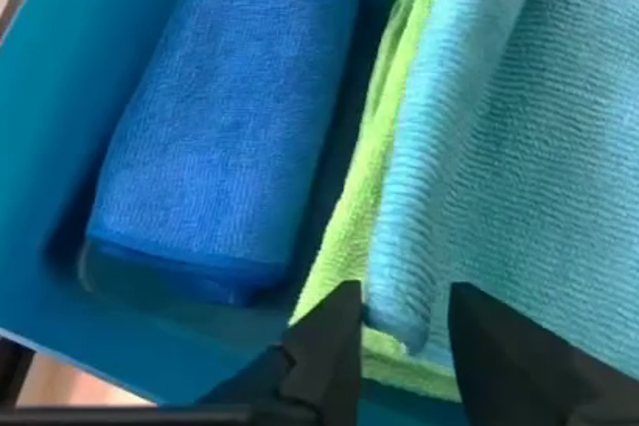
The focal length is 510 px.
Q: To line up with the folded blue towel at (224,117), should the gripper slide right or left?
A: left
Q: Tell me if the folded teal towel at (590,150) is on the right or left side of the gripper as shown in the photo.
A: right
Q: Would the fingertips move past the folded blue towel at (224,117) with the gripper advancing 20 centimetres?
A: yep
